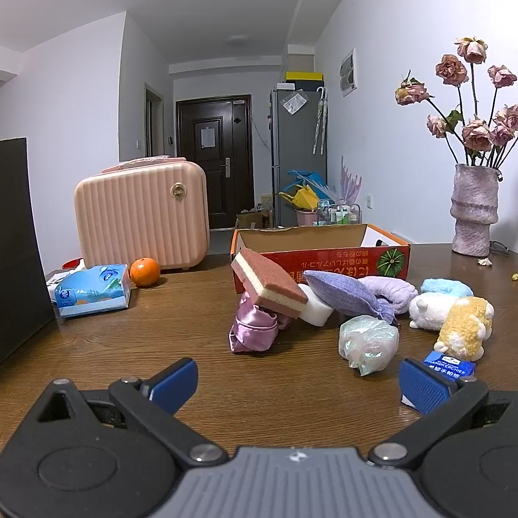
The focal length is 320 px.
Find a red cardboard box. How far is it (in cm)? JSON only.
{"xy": [354, 250], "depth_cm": 54.6}
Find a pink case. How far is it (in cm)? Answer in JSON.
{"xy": [149, 209], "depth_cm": 59.4}
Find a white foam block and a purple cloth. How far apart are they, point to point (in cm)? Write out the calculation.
White foam block: pixel (316, 312), depth ≈ 40.5 cm
Purple cloth: pixel (342, 292), depth ≈ 39.0 cm
Gap in the image plane ≈ 4.0 cm
Depth gap = 40.5 - 39.0 = 1.5 cm
Distance = √(gap in the image plane² + depth gap²) = √(4.0² + 1.5²) = 4.3 cm
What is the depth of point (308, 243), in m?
0.761
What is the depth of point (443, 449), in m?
0.056
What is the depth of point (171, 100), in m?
3.917
